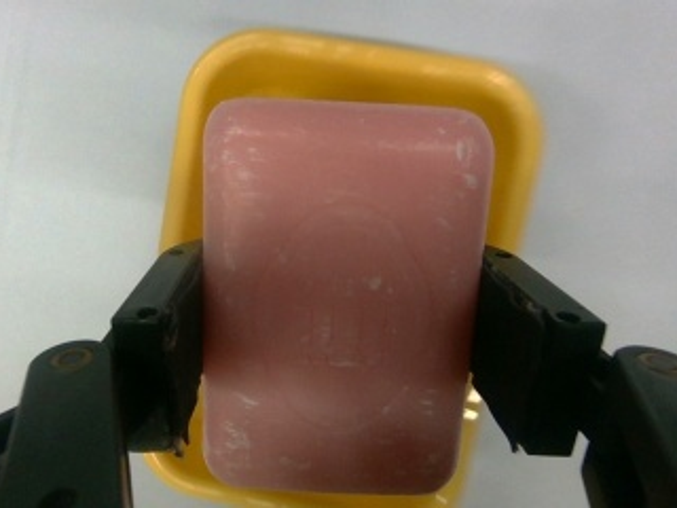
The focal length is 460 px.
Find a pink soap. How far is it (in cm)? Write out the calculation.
Location: (348, 183)
Endpoints: (205, 292), (474, 301)
Span in the image = sqrt((474 - 205)**2 + (301 - 292)**2) = 269 px
Physical span ~ 4.4 cm
Distance from the camera = focal length * physical span / span in the image = 460 * 4.4 / 269 = 7.5 cm
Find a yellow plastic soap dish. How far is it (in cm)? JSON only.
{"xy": [267, 62], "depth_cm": 11.9}
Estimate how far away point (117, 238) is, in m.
0.163
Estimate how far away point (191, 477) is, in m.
0.131
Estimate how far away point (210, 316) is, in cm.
7.8
